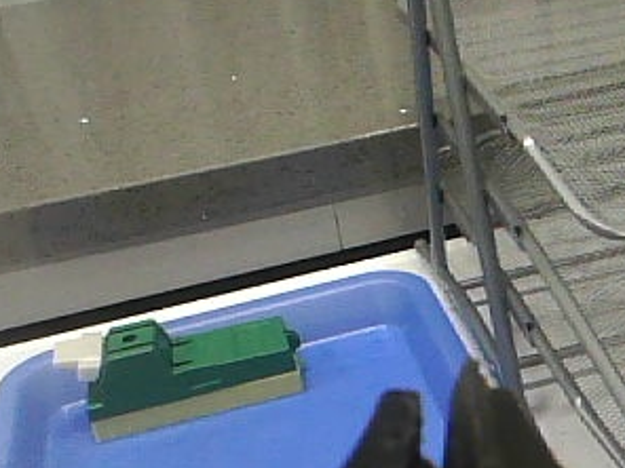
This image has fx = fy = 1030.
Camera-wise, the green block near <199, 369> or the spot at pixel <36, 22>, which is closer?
green block near <199, 369>
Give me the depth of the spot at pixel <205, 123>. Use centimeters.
79.4
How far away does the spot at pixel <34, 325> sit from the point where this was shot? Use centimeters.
74.4
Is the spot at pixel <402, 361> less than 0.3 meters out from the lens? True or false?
False.
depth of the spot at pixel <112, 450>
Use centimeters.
60.3
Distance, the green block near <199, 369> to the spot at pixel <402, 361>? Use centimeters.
11.9
